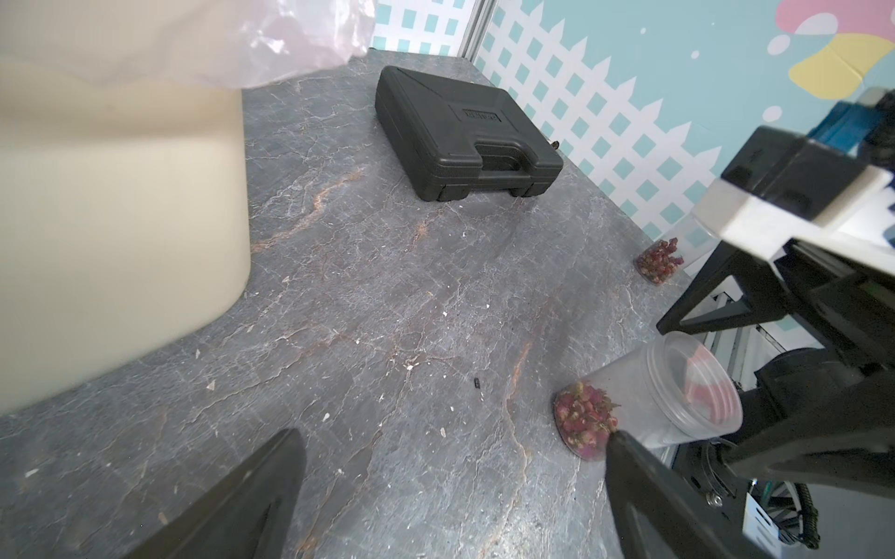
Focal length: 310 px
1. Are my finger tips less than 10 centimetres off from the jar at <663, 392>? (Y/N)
N
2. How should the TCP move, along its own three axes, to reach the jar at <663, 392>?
right: 14.0 centimetres; down: 7.3 centimetres; forward: 8.8 centimetres
